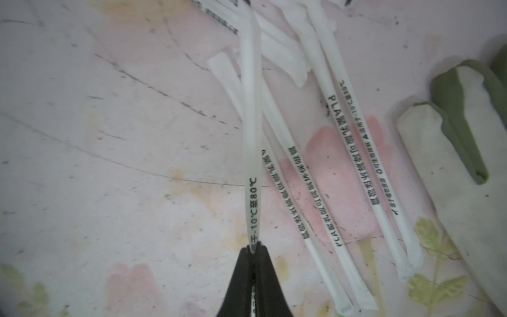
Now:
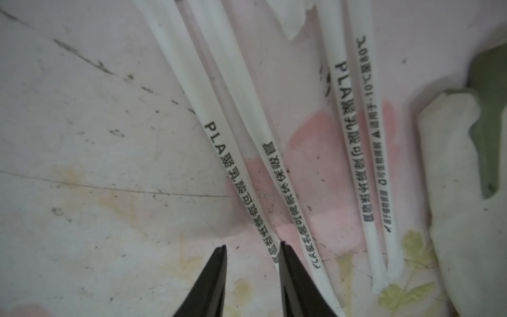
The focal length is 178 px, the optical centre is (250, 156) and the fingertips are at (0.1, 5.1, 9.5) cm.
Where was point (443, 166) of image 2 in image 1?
[424, 156]
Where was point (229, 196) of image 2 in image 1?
[269, 186]
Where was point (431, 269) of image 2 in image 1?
[456, 261]
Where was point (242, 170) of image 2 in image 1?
[276, 167]
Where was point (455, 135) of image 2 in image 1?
[426, 132]
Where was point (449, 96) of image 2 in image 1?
[414, 107]
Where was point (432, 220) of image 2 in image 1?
[434, 205]
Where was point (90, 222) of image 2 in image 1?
[184, 204]
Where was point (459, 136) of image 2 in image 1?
[432, 133]
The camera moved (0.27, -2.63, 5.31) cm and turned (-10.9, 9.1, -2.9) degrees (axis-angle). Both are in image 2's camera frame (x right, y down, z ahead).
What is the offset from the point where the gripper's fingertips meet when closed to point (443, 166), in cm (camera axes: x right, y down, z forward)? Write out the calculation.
Match in image 1: (424, 156)
Lens distortion: small
Without the rotation = (424, 156) rotated by (10.9, -9.1, 2.9) degrees = (378, 131)
Disparity in x = 378 - 443 = -65 px
Pixels from centre = 378 - 250 = 128 px
Depth = (focal length * move right - pixels from centre * move ahead) / disparity = (178 * 0.27 - 128 * 5.31) / (-65) = (48.06 - 679.68) / (-65) = -631.62 / (-65) = 9.7 cm
Right of the camera = (x - centre x) * depth / focal length = (443 - 250) * 9.7 / 178 = 10.5 cm
Down from the camera = (y - centre y) * depth / focal length = (166 - 156) * 9.7 / 178 = 0.5 cm
Offset = (right, down, depth) - fingertips = (10.5, 0.5, 9.7) - (0.1, 5.1, 9.5) = (10.4, -4.6, 0.2) cm
Is that point where the fingertips would close? no
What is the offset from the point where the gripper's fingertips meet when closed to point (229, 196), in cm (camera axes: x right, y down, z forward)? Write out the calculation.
Match in image 1: (269, 186)
Lens distortion: small
Without the rotation = (269, 186) rotated by (10.9, -9.1, 2.9) degrees = (240, 152)
Disparity in y = 152 - 196 = -44 px
Pixels from centre = 152 - 156 = -4 px
Depth = (focal length * move down - pixels from centre * move ahead) / disparity = (178 * (-2.63) - (-4) * 5.31) / (-44) = (-468.14 - (-21.24)) / (-44) = -446.9 / (-44) = 10.2 cm
Right of the camera = (x - centre x) * depth / focal length = (229 - 250) * 10.2 / 178 = -1.2 cm
Down from the camera = (y - centre y) * depth / focal length = (196 - 156) * 10.2 / 178 = 2.3 cm
Offset = (right, down, depth) - fingertips = (-1.2, 2.3, 10.2) - (0.1, 5.1, 9.5) = (-1.3, -2.8, 0.7) cm
Is that point where the fingertips would close? no
